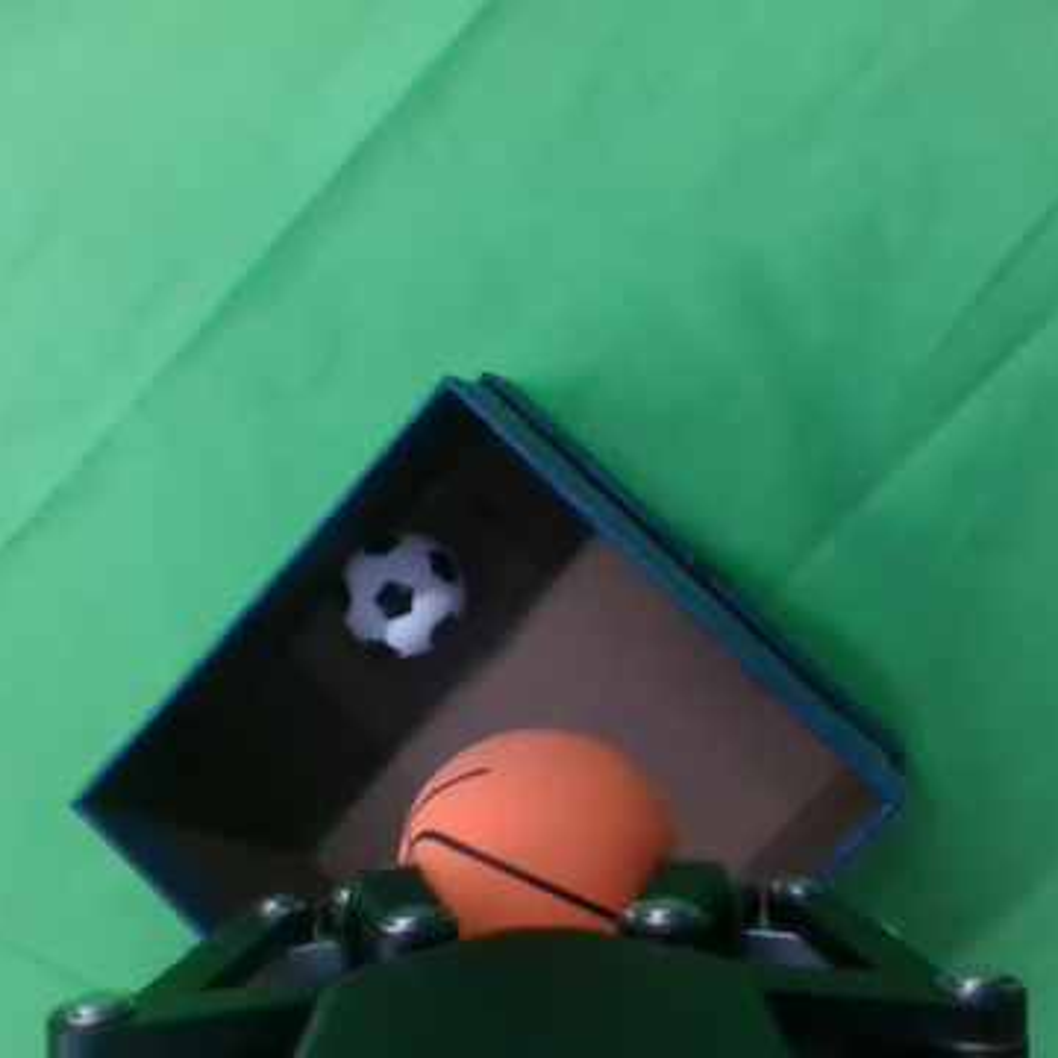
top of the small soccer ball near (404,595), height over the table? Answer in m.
0.041 m.
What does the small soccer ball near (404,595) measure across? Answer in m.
0.032 m.
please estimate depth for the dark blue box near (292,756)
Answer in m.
0.398 m.
